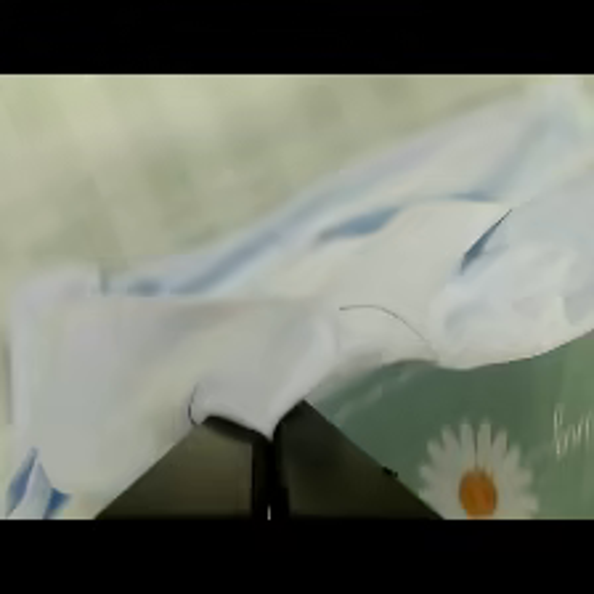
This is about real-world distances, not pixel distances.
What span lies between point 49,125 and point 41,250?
3.64 inches

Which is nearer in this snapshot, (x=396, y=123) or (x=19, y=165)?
(x=19, y=165)

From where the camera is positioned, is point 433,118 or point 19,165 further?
point 433,118

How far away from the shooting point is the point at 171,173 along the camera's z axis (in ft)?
1.64

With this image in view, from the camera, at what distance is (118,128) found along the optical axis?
19.16 inches

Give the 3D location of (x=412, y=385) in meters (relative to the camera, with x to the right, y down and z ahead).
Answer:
(0.119, 0.069, 0.559)

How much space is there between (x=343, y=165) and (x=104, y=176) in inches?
7.81

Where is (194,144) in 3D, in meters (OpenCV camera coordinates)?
(-0.065, -0.130, 0.506)

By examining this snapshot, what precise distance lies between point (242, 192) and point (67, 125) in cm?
14.2

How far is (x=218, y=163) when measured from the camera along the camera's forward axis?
51.3 centimetres

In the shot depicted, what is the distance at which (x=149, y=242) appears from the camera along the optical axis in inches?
19.56

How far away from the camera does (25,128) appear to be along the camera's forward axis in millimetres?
465

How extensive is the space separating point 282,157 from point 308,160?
0.93 inches

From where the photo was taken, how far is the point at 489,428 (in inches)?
22.64

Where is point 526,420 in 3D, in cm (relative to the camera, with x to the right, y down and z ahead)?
(23.0, 10.4, 58.7)

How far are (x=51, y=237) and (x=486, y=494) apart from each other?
425mm

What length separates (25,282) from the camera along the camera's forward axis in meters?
0.47

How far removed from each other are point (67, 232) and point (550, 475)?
472 millimetres

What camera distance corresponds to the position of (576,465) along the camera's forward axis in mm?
595

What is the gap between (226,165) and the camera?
51.5cm
